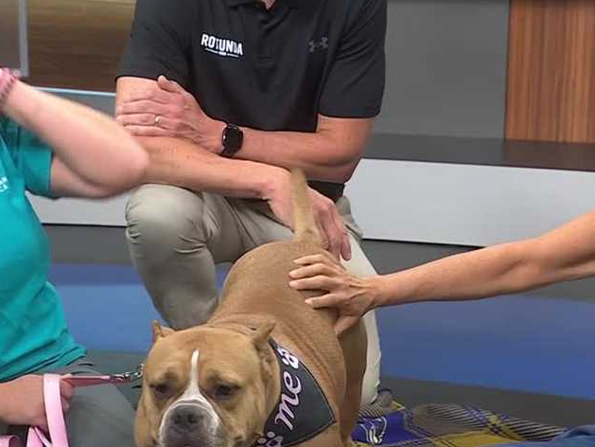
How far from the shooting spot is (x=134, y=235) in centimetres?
305

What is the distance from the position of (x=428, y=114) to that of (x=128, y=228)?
107 inches

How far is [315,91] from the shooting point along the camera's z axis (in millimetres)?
3239

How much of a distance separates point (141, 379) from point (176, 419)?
470 mm

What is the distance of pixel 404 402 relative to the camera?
348 cm

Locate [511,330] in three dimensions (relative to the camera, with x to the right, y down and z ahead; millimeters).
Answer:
(636, 318, 4078)

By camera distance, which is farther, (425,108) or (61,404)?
(425,108)

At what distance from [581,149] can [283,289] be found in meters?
3.08

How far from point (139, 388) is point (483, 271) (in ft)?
2.83

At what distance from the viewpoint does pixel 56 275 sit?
458 cm

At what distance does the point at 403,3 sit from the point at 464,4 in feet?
0.80

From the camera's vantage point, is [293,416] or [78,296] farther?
[78,296]

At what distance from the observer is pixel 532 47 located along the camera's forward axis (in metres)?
5.43

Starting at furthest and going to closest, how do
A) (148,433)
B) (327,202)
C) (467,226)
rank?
(467,226) > (327,202) > (148,433)

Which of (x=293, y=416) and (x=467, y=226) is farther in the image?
(x=467, y=226)

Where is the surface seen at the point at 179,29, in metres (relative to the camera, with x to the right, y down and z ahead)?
(-0.28, -0.45, 3.16)

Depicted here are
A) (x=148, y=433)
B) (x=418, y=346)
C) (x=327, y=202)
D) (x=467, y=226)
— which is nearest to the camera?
(x=148, y=433)

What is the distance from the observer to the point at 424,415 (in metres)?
3.27

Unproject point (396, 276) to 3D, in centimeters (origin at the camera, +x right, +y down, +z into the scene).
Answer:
(18, 10, 251)

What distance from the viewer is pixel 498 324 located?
4.14 metres

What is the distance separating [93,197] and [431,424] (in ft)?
3.62

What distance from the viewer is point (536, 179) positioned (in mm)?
4923

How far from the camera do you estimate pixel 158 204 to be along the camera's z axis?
3.04 meters
